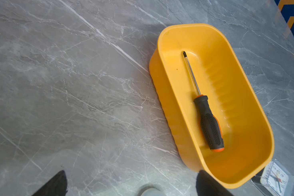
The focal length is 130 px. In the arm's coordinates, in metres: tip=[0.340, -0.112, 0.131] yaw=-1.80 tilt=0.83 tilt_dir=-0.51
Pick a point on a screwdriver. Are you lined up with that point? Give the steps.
Screwdriver: pixel (207, 121)
Spot straight below the gripper: (110, 164)
Offset right in the picture ≈ 0.181 m
Offset up in the picture ≈ 0.067 m
Picture right, in the arm's axes = (cos(yaw), sin(yaw)) = (cos(-1.80), sin(-1.80)) = (-0.227, -0.974)
Picture up, in the arm's axes = (-sin(yaw), cos(yaw)) = (0.974, -0.227)
Move = offset right · picture right + offset up · picture up = 0.181 · (-0.227, -0.974) + 0.067 · (0.974, -0.227) = (0.024, -0.192) m
New position = tip + move = (0.340, -0.112) + (0.024, -0.192) = (0.364, -0.304) m
Distance to move = √(0.024² + (-0.192)²) = 0.193 m
Lined up (within 0.02 m)? 0.193 ≥ 0.02, so no
